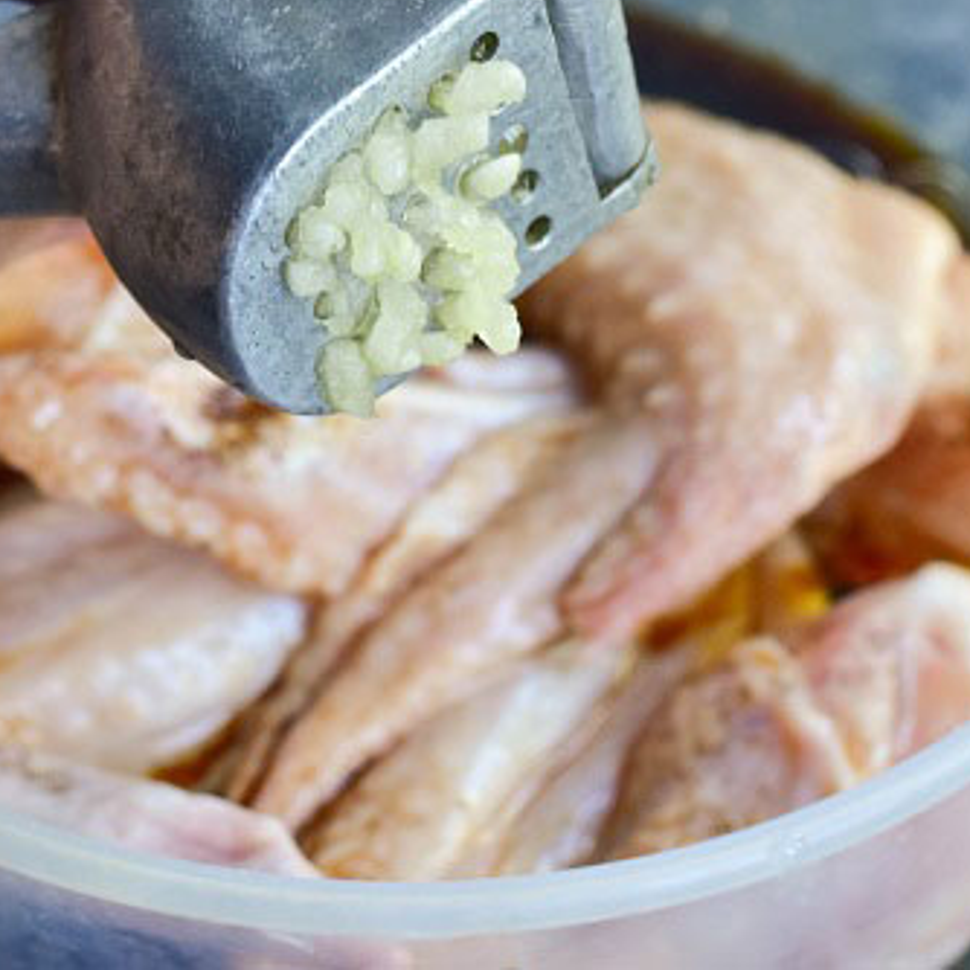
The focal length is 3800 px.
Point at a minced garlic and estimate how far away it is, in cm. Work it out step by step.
Pixel: (413, 239)
Endpoints: (341, 410), (492, 59)
Size in the image = sqrt((492 - 341)**2 + (410 - 59)**2) = 382 px
Physical size ~ 3.7 cm
Depth = focal length * physical size / size in the image = 3800 * 3.7 / 382 = 36.8 cm
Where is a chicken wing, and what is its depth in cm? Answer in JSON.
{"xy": [161, 422], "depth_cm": 44.8}
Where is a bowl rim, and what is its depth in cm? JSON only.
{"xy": [811, 820], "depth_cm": 39.7}
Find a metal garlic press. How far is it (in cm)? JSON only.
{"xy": [207, 65], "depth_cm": 36.1}
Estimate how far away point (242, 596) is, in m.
0.453
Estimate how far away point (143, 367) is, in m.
0.454
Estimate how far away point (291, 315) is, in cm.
36.8
